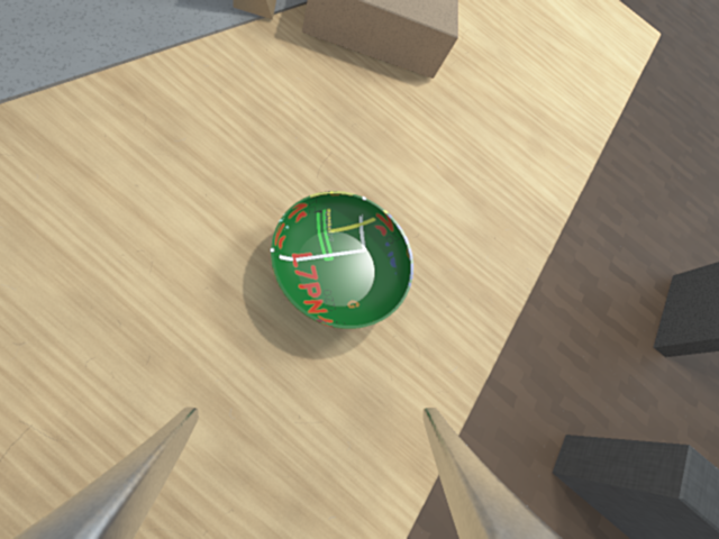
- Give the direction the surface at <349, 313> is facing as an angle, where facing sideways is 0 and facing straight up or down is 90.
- 53°
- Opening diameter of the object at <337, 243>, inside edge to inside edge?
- 0.080m
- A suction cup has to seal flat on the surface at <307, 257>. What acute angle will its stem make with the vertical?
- 0°
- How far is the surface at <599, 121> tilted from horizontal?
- 0°
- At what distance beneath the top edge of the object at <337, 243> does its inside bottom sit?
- 0.020m
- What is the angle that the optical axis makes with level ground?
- 62°
